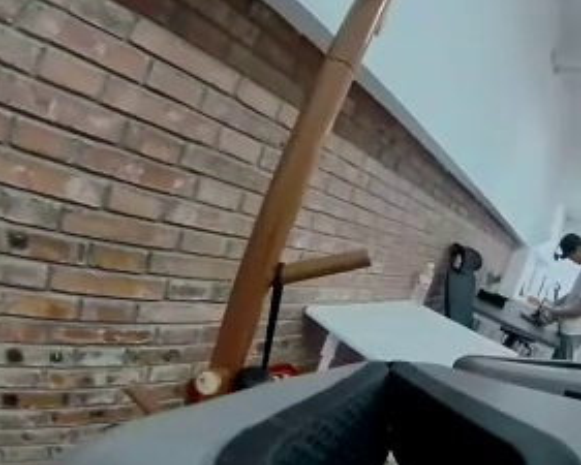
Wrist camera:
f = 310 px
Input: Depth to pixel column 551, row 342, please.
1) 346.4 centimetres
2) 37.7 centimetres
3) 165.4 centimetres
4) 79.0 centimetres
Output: 3) 165.4 centimetres
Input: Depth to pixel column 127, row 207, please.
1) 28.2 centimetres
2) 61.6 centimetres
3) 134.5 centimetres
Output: 2) 61.6 centimetres
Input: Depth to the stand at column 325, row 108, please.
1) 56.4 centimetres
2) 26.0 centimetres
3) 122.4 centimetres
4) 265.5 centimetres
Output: 2) 26.0 centimetres
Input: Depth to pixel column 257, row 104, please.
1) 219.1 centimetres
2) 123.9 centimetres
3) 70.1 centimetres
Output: 3) 70.1 centimetres
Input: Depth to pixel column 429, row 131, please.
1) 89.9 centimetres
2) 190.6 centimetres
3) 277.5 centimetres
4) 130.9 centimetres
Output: 1) 89.9 centimetres
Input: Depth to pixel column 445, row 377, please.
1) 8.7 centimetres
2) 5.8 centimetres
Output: 1) 8.7 centimetres
